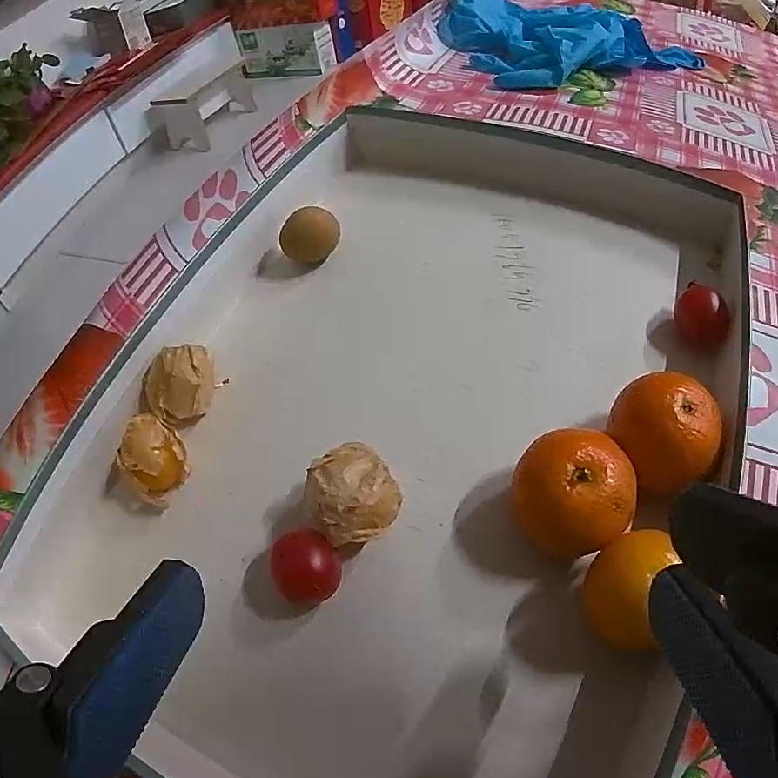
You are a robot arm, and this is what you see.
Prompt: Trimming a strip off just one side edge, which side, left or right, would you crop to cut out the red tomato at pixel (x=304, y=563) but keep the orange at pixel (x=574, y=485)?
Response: Left.

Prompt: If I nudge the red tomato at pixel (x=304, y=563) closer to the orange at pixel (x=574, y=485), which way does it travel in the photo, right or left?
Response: Right.

